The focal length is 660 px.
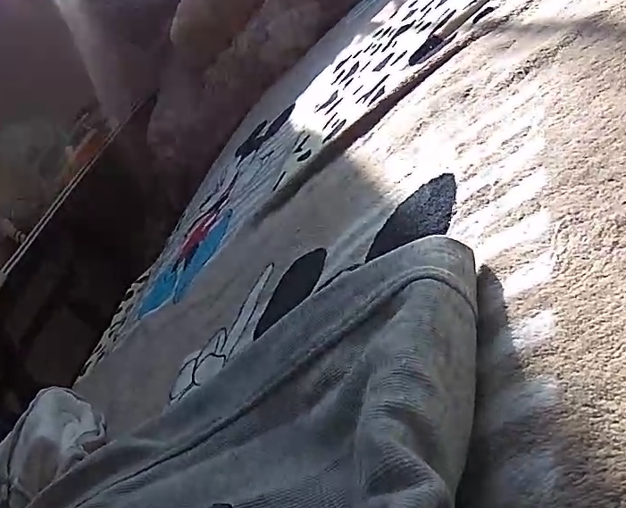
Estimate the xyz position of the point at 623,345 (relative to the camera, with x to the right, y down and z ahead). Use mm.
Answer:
(73, 20, 143)

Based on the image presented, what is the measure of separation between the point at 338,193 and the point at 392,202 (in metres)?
0.094

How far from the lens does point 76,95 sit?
1884mm

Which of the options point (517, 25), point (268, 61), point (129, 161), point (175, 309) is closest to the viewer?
point (517, 25)

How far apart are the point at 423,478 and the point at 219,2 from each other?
1229 millimetres

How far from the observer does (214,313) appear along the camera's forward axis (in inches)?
18.76

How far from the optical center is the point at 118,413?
523mm

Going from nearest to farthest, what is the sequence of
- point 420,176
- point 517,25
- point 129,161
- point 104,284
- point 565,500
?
point 565,500 → point 420,176 → point 517,25 → point 129,161 → point 104,284

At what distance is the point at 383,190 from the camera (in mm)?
348

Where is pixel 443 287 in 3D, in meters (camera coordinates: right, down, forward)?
(0.036, 0.009, 0.180)

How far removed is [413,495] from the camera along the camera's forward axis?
12.2 centimetres

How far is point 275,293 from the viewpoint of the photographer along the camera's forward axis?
39.2 cm

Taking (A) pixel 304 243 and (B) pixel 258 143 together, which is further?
(B) pixel 258 143

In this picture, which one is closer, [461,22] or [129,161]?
[461,22]

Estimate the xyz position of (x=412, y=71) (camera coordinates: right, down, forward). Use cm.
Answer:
(7.1, -13.5, 47.3)

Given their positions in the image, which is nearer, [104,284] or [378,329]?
[378,329]

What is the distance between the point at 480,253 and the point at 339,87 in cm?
49.3

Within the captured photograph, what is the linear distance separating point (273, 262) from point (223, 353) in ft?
0.223

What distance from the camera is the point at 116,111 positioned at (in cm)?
185.4

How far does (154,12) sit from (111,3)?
0.142m

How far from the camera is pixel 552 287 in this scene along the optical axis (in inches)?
7.02

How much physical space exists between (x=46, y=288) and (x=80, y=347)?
0.219m

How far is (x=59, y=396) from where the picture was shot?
1.683 ft
